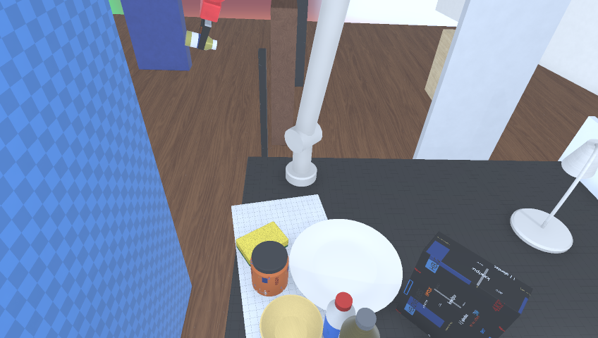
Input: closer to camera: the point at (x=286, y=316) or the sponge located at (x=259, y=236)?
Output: point at (x=286, y=316)
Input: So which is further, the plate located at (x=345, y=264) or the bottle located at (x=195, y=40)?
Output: bottle
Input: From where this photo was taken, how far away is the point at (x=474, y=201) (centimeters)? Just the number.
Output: 100.4
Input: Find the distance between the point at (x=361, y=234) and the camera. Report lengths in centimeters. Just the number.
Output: 87.5
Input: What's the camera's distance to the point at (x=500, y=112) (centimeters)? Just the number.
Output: 181.8
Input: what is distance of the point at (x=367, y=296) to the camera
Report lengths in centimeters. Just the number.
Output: 74.9
